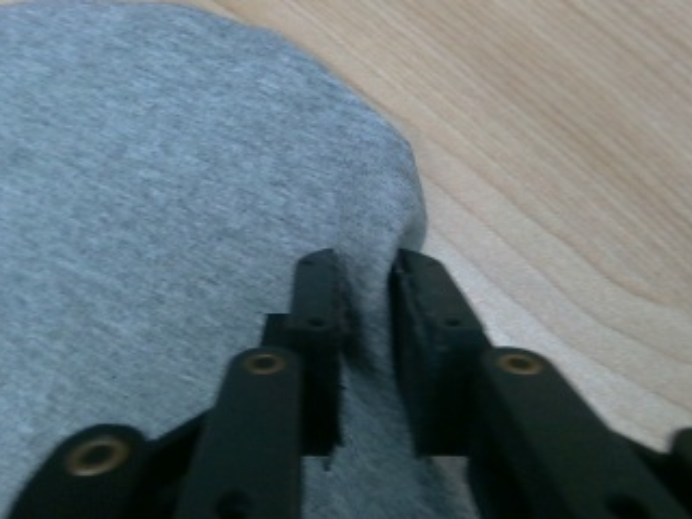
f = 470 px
closer one? pixel (33, 139) / pixel (647, 52)
Use a full sentence. Between pixel (33, 139) and pixel (647, 52), the one more in the foreground is pixel (33, 139).
pixel (154, 435) or pixel (636, 76) nearer to camera
Use a full sentence. Of pixel (154, 435) and pixel (636, 76), nearest the camera position is pixel (154, 435).
What is the Euclidean distance between pixel (424, 210) and pixel (98, 254) (mm)? Tell me briefly. Straight-line distance, pixel (424, 210) to pixel (98, 254): 75 millimetres.
Work out whether pixel (98, 254) or pixel (498, 74) is the more distant one. Use a full sentence. Comparing pixel (98, 254) with pixel (498, 74), the object at greater depth is pixel (498, 74).
Give the 3D distance separating pixel (636, 76) and pixel (647, 52). Give it in mm. Use a full sentence. Measured in 3D, the distance from pixel (636, 76) to pixel (647, 52) is 7 millimetres.
